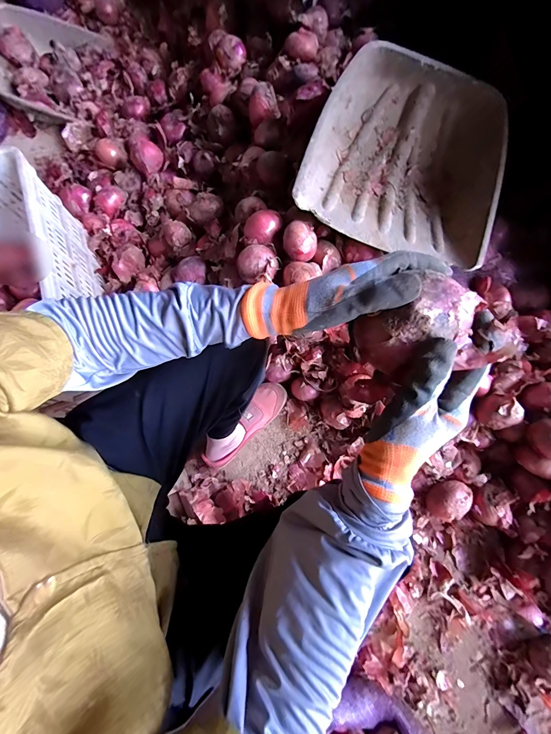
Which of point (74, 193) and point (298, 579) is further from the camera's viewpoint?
point (74, 193)

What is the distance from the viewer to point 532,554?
627mm

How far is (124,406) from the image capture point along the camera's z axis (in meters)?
0.388

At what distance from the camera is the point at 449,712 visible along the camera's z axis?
61.7 cm

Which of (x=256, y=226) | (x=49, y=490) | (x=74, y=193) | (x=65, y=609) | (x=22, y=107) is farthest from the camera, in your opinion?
(x=22, y=107)

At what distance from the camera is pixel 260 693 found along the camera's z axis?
0.231 metres

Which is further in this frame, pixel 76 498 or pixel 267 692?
pixel 76 498

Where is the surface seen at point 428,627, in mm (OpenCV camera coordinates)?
(324, 550, 661)

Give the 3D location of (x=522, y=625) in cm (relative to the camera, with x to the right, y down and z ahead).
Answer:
(51.5, 54.1, 65.4)

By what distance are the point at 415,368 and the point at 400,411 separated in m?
0.038

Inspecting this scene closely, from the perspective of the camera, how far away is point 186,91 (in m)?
0.929

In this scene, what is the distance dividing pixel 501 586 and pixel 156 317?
883 mm

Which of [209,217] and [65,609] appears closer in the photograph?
[65,609]

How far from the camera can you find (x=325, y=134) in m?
0.629

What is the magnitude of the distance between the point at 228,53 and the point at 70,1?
0.916m

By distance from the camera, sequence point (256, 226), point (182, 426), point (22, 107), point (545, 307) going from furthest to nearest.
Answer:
point (22, 107) → point (545, 307) → point (256, 226) → point (182, 426)

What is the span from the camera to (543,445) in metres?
0.601

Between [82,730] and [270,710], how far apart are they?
121 millimetres

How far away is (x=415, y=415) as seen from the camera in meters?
0.243

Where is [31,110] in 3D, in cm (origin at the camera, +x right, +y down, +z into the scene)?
(-78.0, -82.1, 100.1)

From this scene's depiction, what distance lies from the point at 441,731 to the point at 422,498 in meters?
0.422

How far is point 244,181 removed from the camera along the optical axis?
764 millimetres

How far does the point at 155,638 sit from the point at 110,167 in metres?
1.126
